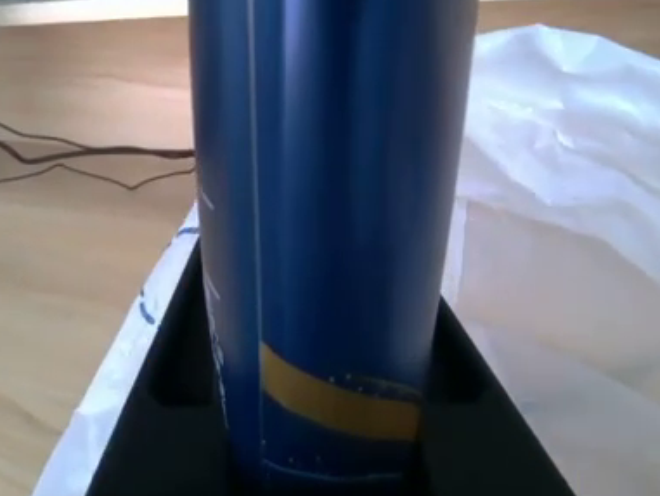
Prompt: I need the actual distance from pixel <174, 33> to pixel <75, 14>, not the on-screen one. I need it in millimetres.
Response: 92 millimeters

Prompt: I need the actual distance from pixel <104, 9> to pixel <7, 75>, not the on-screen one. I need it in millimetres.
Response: 236 millimeters

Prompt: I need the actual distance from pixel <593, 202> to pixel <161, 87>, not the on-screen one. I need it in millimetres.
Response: 460 millimeters

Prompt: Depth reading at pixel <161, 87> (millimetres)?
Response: 573 millimeters

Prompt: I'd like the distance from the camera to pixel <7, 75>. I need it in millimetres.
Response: 634 millimeters

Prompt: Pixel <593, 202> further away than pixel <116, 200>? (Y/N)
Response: N

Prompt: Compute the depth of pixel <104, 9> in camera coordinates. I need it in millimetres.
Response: 485 millimeters

